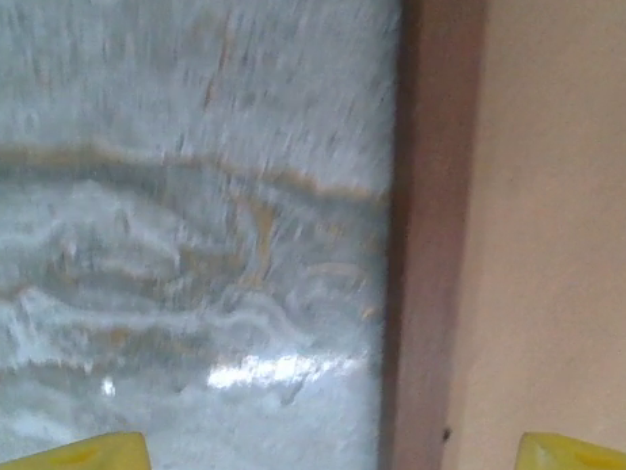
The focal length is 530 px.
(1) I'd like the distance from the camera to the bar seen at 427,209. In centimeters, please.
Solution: About 13.3 cm from the camera.
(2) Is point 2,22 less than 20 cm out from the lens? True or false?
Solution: true
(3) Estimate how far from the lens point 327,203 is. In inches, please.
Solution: It's 5.4 in away.
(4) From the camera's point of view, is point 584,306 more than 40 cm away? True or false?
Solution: false
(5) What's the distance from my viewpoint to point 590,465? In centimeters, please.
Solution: It's 7.3 cm away.
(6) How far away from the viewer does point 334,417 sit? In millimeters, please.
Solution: Estimated at 158 mm.
